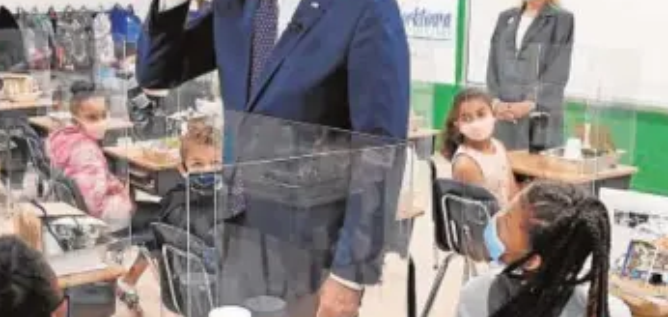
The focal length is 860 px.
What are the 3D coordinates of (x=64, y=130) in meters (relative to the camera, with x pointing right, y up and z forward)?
(-1.41, 0.14, 4.38)

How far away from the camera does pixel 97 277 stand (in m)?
2.84

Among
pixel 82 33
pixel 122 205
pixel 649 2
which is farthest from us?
pixel 82 33

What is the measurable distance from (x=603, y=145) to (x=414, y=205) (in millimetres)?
2313

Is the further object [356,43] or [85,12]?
[85,12]

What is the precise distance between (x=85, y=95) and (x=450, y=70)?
4118 millimetres

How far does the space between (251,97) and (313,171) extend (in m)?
0.21

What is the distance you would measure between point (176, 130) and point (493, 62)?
199 cm

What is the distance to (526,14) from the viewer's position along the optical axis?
5053 mm

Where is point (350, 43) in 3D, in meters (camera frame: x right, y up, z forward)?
(0.03, 0.23, 1.72)

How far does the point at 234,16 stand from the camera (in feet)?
6.18

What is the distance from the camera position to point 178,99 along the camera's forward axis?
19.2ft

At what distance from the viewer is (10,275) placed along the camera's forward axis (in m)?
1.19

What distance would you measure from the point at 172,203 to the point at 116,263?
35.5 inches

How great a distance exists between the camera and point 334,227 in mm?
1881

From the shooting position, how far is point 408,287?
8.82 ft

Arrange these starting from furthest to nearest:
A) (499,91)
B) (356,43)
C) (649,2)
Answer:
(649,2) > (499,91) > (356,43)

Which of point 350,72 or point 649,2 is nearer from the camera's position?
point 350,72

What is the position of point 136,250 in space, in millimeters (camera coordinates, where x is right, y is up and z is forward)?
(-956, -444, 4097)

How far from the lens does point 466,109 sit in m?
4.06

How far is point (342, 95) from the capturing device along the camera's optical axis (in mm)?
1782

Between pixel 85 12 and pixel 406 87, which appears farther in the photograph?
pixel 85 12

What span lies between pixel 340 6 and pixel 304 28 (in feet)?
0.28
